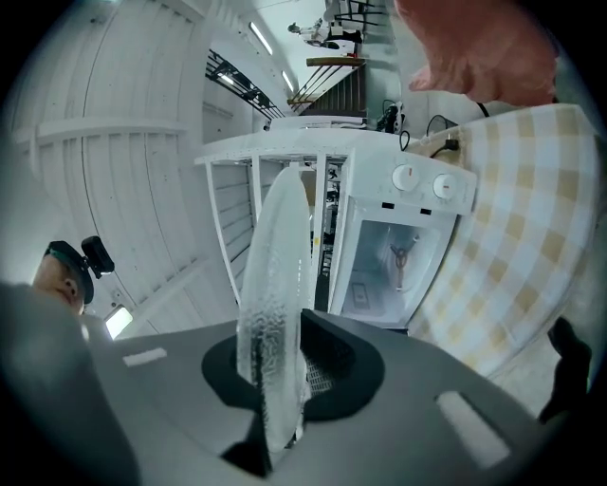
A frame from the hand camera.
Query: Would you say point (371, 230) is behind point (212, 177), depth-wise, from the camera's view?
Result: No.
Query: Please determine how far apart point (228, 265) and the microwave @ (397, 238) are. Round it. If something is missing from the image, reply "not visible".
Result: Roughly 54 in.
